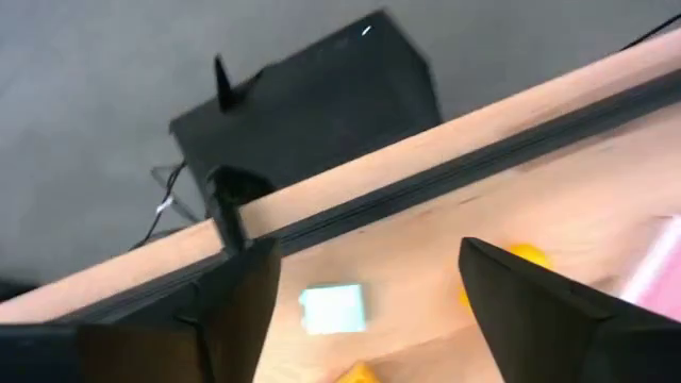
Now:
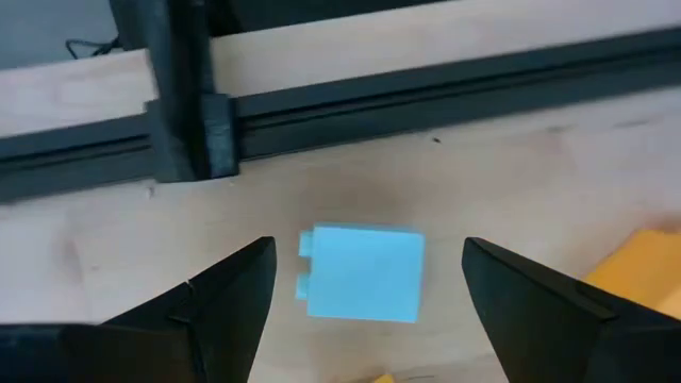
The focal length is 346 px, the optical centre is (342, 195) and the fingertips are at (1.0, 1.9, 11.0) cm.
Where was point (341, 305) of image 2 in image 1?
[321, 327]
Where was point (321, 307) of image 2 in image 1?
[314, 329]
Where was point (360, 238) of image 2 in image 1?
[325, 293]
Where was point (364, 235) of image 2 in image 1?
[327, 291]
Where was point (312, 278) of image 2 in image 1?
[307, 316]
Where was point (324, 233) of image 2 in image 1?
[309, 292]
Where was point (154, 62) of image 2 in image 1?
[218, 225]
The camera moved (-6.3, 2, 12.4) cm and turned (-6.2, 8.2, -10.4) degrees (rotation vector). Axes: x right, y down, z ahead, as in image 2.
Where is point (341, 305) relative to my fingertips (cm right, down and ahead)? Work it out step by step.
In image 1: (321, 327)
Lens distortion: small
With the camera's turn undone = (321, 327) rotated by (6.2, -8.2, 10.4) degrees = (252, 278)
Disparity in x = 252 - 341 = -89 px
Pixels from centre = 252 - 342 = -90 px
Depth = (focal length * move right - pixels from centre * move ahead) / disparity = (346 * (-6.3) - (-90) * 12.4) / (-89) = (-2179.8 - (-1116)) / (-89) = -1063.8 / (-89) = 12.0 cm
Right of the camera = (x - centre x) * depth / focal length = (341 - 342) * 12.0 / 346 = 0.0 cm
Down from the camera = (y - centre y) * depth / focal length = (305 - 195) * 12.0 / 346 = 3.8 cm
From the fingertips = (right, down, depth) - fingertips = (0.0, 3.8, 12.0) - (1.0, 1.9, 11.0) = (-1.0, 1.9, 1.0) cm
Would closing now pinch that exact spot? no
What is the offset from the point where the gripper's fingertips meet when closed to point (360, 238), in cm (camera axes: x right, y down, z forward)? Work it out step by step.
In image 1: (325, 293)
Lens distortion: small
With the camera's turn undone = (325, 293) rotated by (6.2, -8.2, 10.4) degrees = (262, 246)
Disparity in x = 262 - 360 = -98 px
Pixels from centre = 262 - 342 = -80 px
Depth = (focal length * move right - pixels from centre * move ahead) / disparity = (346 * (-6.3) - (-80) * 12.4) / (-98) = (-2179.8 - (-992)) / (-98) = -1187.8 / (-98) = 12.1 cm
Right of the camera = (x - centre x) * depth / focal length = (360 - 342) * 12.1 / 346 = 0.6 cm
Down from the camera = (y - centre y) * depth / focal length = (238 - 195) * 12.1 / 346 = 1.5 cm
From the fingertips = (right, down, depth) - fingertips = (0.6, 1.5, 12.1) - (1.0, 1.9, 11.0) = (-0.4, -0.4, 1.1) cm
Would closing now pinch that exact spot? maybe
